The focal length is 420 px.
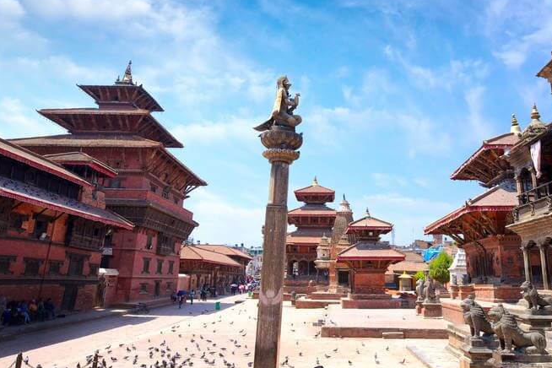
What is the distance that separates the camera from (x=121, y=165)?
34972 mm

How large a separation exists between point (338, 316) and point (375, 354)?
37.5 ft

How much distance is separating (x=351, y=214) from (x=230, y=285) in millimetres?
22078

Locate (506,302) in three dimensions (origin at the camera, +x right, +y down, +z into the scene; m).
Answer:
(12.30, 6.31, 21.25)

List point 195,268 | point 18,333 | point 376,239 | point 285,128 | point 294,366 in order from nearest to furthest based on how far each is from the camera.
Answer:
point 285,128, point 294,366, point 18,333, point 376,239, point 195,268

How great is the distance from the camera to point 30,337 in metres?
19.7

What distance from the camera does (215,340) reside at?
19.3 metres

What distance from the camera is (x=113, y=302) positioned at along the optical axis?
105 ft

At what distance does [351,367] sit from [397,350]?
3566 millimetres

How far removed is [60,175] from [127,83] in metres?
19.6

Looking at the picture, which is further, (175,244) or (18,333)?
(175,244)

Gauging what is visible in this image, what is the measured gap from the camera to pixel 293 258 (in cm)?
4868

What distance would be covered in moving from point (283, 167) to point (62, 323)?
17.8 m

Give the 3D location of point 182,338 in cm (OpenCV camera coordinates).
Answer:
(-402, 684, 1966)

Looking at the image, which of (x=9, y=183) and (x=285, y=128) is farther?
(x=9, y=183)

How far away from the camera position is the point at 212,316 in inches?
1181

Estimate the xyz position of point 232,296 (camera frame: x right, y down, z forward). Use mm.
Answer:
(-5257, 14319, 55463)

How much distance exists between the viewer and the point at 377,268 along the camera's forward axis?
32.7 metres

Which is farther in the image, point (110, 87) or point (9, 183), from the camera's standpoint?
point (110, 87)

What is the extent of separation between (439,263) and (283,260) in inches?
1975

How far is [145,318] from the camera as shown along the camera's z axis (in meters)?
27.8

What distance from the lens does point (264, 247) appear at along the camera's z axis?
9375mm

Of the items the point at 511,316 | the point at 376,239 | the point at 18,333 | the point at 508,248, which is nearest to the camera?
the point at 511,316
